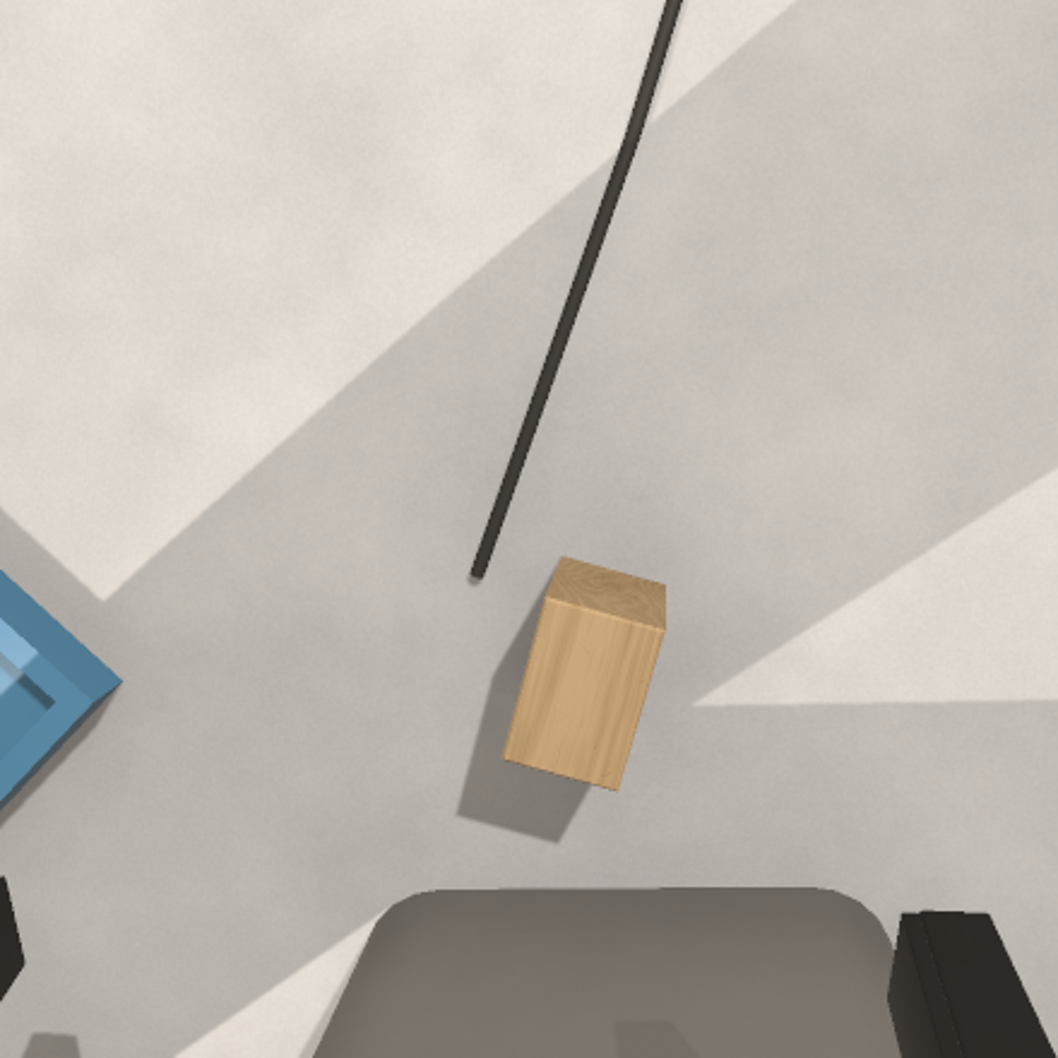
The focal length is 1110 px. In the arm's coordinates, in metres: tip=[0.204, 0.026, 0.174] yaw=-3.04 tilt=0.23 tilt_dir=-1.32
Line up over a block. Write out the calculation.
Block: at (587, 674)
Going straight down, the gripper lands at: (544, 668)
Gap right in the picture ≈ 0.008 m
Gap up in the picture ≈ -0.001 m
Picture right, in the arm's axes = (cos(yaw), sin(yaw)) = (cos(-3.04), sin(-3.04)) = (-0.995, -0.101)
Picture up, in the arm's axes = (-sin(yaw), cos(yaw)) = (0.101, -0.995)
Move = gap right * picture right + gap up * picture up = 0.008 * (-0.995, -0.101) + (-0.001) * (0.101, -0.995) = (-0.008, 0.000) m
New position = tip + move = (0.204, 0.026) + (-0.008, 0.000) = (0.196, 0.026) m
Length of the move = sqrt((-0.008)^2 + 0.000^2) = 0.008 m
Lined up before the move (within 0.02 m)? 0.008 < 0.02, so yes
